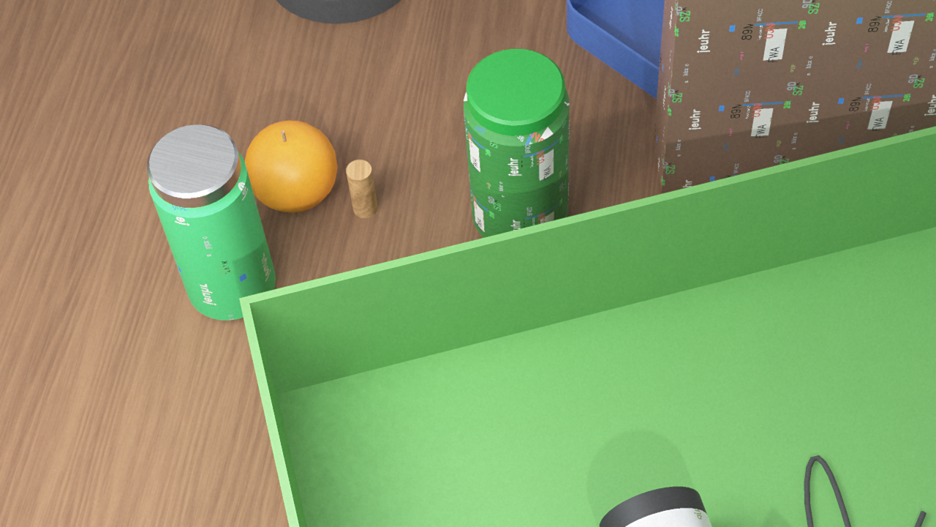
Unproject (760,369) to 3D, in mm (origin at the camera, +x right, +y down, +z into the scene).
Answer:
(197, 71, 1086)

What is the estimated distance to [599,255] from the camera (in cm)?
105.7

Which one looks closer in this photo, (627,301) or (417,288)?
(417,288)

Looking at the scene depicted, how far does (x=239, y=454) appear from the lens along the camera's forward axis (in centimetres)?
107.3

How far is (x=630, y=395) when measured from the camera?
3.544 feet

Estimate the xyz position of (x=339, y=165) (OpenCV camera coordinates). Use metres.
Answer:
(-0.096, -0.073, 1.202)

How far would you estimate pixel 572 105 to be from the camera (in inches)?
48.11

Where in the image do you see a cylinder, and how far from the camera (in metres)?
(362, 188), 1.143 metres

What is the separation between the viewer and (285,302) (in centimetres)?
100.6

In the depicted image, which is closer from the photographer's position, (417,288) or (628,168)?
(417,288)

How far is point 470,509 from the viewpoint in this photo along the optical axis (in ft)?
3.413

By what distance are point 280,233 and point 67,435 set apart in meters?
0.209

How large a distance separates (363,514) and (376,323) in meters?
0.124

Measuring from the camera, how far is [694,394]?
1078 mm

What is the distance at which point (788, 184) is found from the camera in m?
1.046

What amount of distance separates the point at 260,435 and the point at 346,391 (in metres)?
0.065

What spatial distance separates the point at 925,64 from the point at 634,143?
229 millimetres

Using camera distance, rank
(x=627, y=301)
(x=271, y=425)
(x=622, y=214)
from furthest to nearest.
1. (x=627, y=301)
2. (x=622, y=214)
3. (x=271, y=425)
